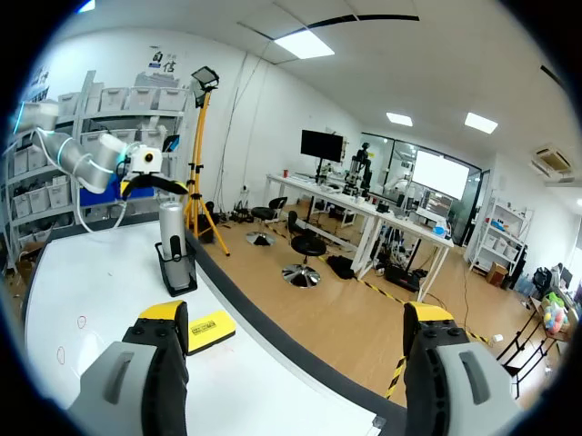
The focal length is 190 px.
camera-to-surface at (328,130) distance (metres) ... 4.1
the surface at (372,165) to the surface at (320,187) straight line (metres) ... 4.0
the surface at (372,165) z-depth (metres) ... 5.4
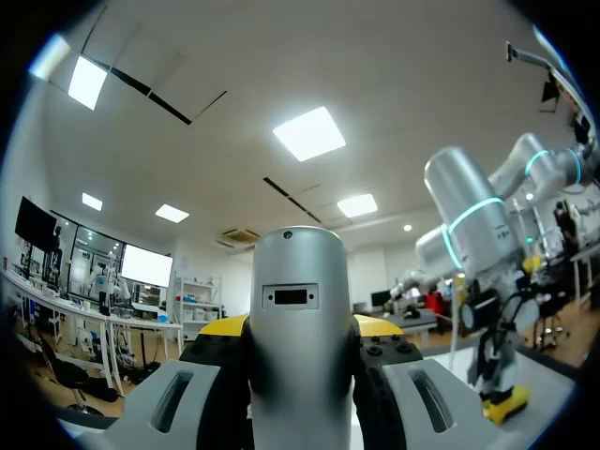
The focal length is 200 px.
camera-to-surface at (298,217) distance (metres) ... 3.8
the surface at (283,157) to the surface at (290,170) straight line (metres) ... 0.3
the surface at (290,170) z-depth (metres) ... 2.5
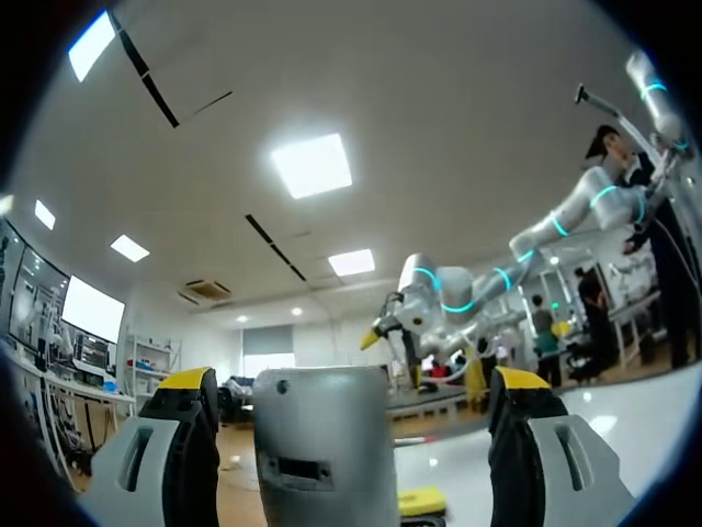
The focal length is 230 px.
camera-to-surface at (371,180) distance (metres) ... 2.2
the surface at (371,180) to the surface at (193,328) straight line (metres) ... 4.7
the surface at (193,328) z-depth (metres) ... 4.1
